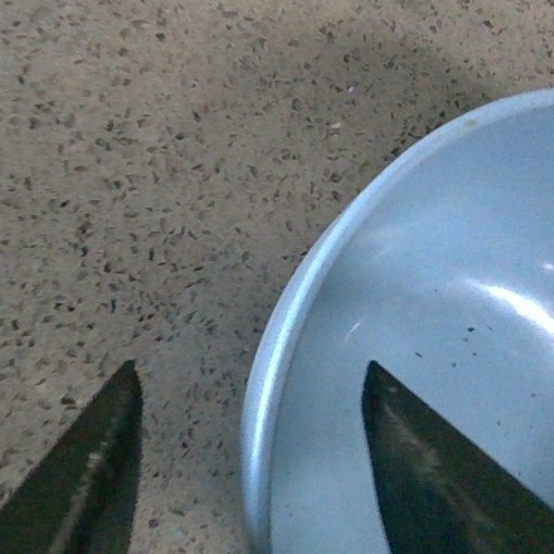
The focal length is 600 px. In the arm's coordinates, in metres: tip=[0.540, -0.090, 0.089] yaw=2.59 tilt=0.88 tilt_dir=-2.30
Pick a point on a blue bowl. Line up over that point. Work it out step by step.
Blue bowl: at (496, 269)
Where the gripper would land: (241, 382)
Error right in the picture ≈ 0.069 m
Error up in the picture ≈ 0.031 m
Picture right, in the arm's axes = (cos(yaw), sin(yaw)) = (cos(2.59), sin(2.59)) = (-0.852, 0.524)
Picture up, in the arm's axes = (-sin(yaw), cos(yaw)) = (-0.524, -0.852)
Move = error right × picture right + error up × picture up = 0.069 × (-0.852, 0.524) + 0.031 × (-0.524, -0.852) = (-0.075, 0.010) m
Goal = tip + move = (0.540, -0.090) + (-0.075, 0.010) = (0.465, -0.080) m
Distance to move = √((-0.075)² + 0.010²) = 0.076 m
Lined up before the move (within 0.02 m)? 0.076 ≥ 0.02, so no
